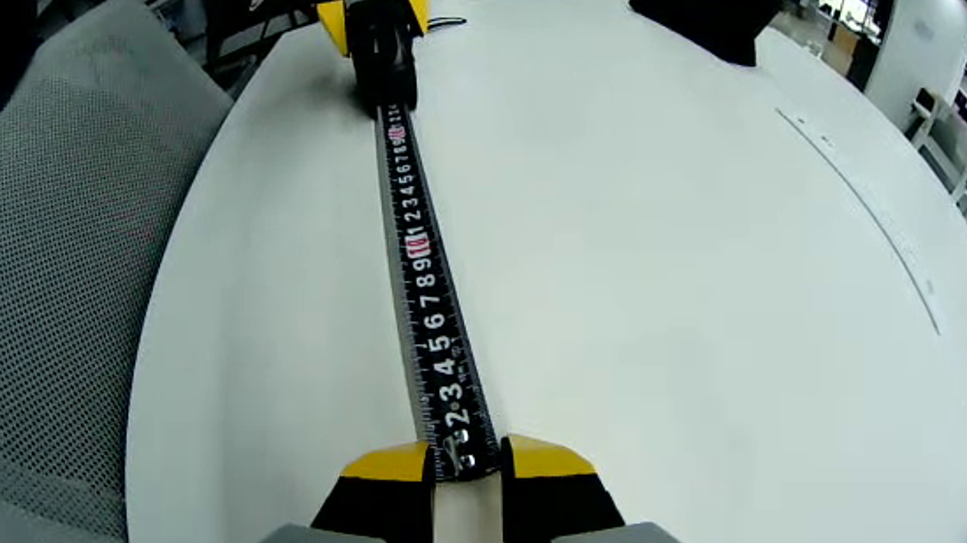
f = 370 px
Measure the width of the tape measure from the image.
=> about 24 mm
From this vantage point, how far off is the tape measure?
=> about 129 mm
